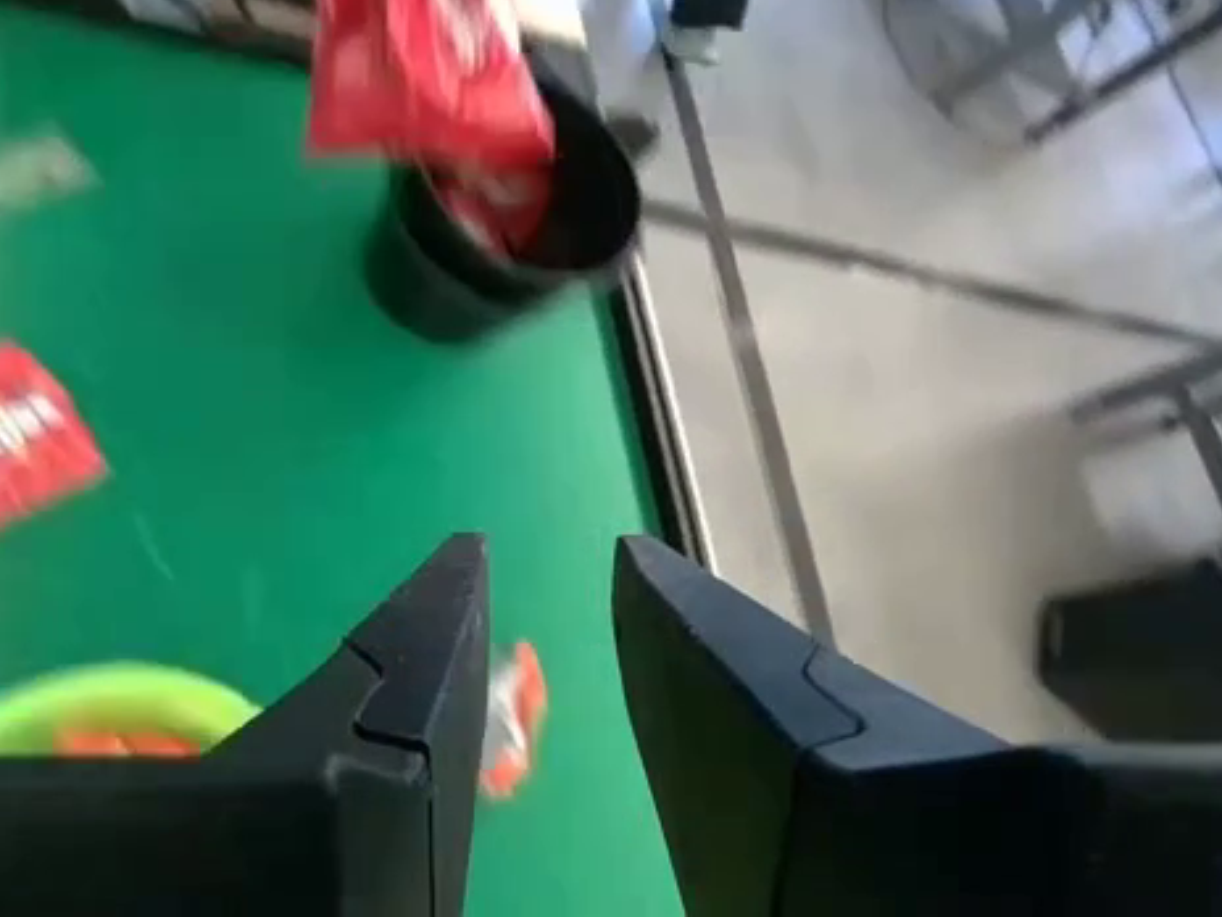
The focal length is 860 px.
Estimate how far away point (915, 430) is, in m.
2.19
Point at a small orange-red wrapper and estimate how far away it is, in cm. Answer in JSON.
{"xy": [514, 715], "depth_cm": 44.8}
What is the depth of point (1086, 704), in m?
1.99
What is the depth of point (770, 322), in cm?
205.0
